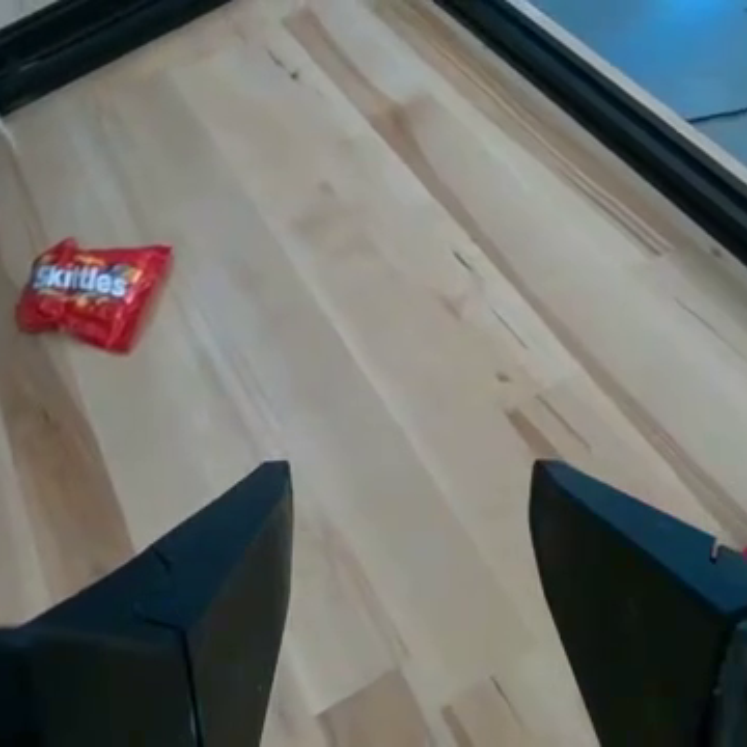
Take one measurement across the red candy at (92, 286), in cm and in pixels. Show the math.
True span ≈ 5.4 cm
Edges: (80, 339), (102, 249)
Apparent span = √((102 - 80)² + (339 - 249)²) = 93 px
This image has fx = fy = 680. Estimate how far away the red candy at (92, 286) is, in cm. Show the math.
Distance = focal length × true span / apparent span = 680 × 5.4 / 93 = 39.5 cm
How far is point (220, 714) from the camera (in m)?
0.068
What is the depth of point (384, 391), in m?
0.327
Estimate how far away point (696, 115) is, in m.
1.482
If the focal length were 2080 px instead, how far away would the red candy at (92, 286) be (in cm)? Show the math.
Distance = focal length × true span / apparent span = 2080 × 5.4 / 93 = 120.8 cm
